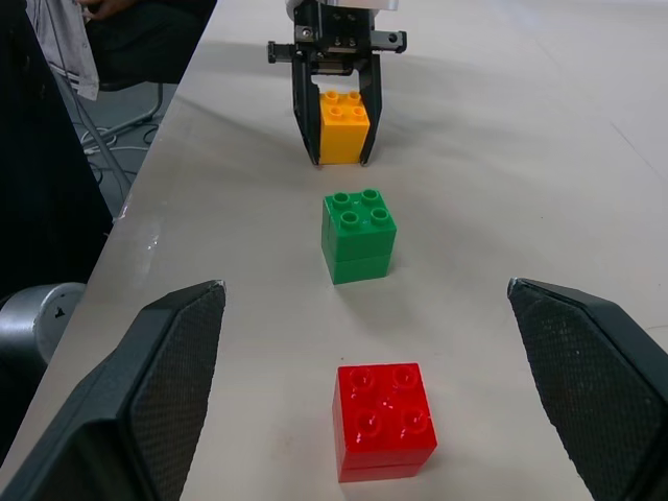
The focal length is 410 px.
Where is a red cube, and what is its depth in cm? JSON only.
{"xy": [383, 416], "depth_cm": 14.4}
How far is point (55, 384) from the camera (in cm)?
19.0
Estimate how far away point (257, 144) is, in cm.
31.3
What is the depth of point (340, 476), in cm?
15.1
